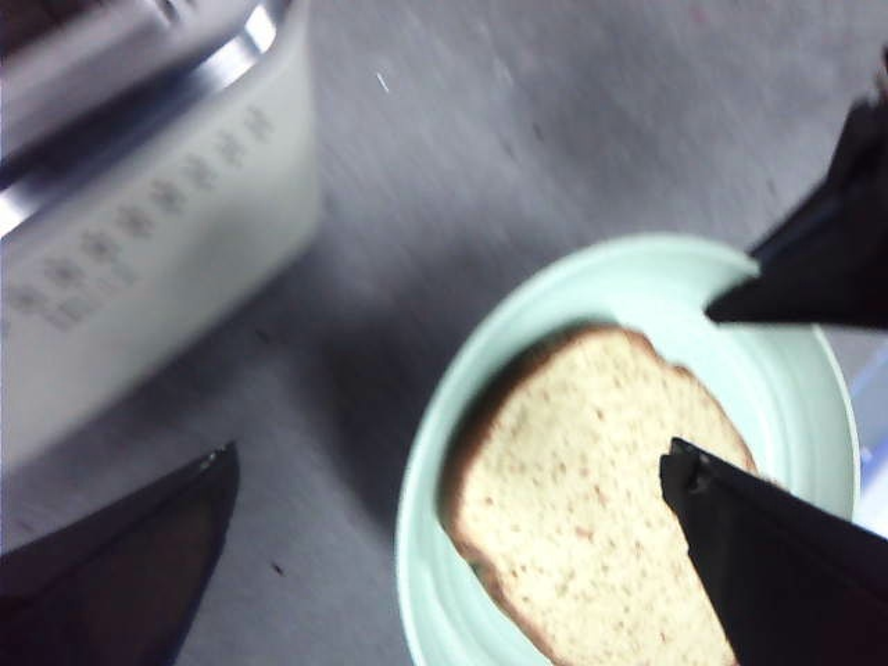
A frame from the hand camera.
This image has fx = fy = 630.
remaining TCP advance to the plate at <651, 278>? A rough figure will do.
Approx. 9 cm

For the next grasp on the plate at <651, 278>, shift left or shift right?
Right

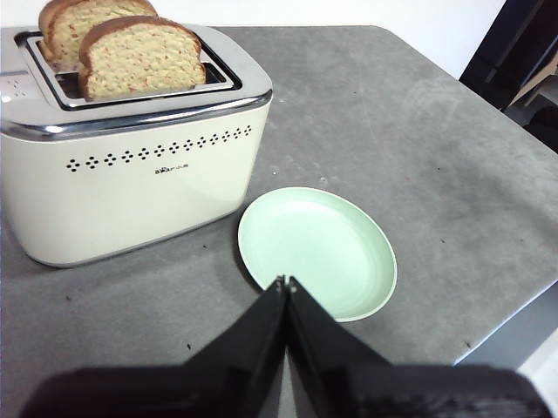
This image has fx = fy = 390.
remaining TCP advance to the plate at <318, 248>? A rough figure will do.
Approx. 34 cm

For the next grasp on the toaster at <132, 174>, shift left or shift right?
Left

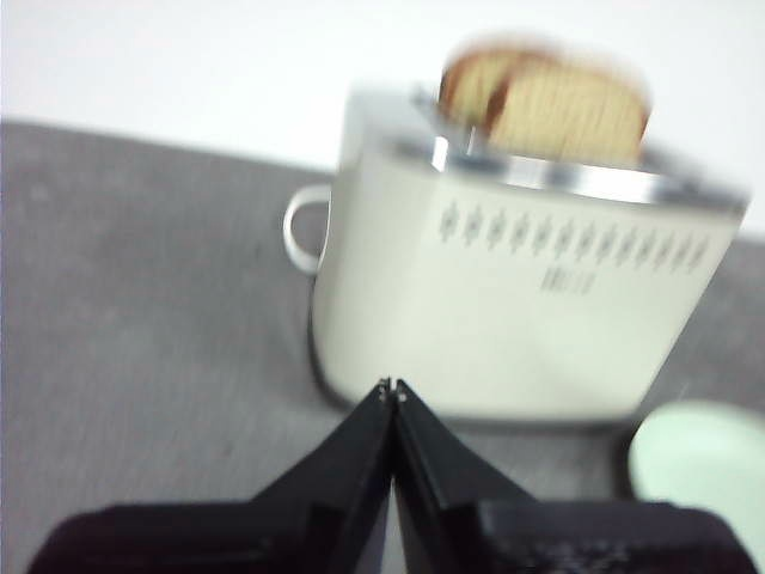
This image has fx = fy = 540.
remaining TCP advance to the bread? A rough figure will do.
Approx. 22 cm

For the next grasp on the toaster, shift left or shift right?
Right

